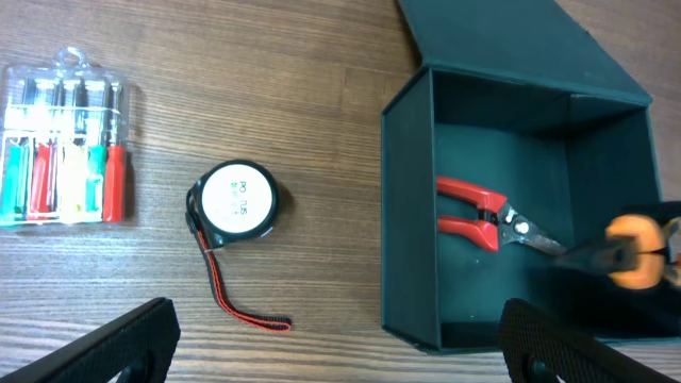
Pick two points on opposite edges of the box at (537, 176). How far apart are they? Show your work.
Real size ≈ 21.1 cm
Edge pixels: (382, 176), (657, 176)
Size in pixels = 657 - 382 = 275 px
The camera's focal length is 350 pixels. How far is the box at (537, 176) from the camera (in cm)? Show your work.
Depth = focal length * real size / size in pixels = 350 * 21.1 / 275 = 26.9 cm
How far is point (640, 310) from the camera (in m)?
0.27
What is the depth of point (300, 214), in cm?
26.8
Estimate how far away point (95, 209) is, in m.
0.22
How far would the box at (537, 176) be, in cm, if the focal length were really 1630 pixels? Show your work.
Depth = focal length * real size / size in pixels = 1630 * 21.1 / 275 = 125.1 cm
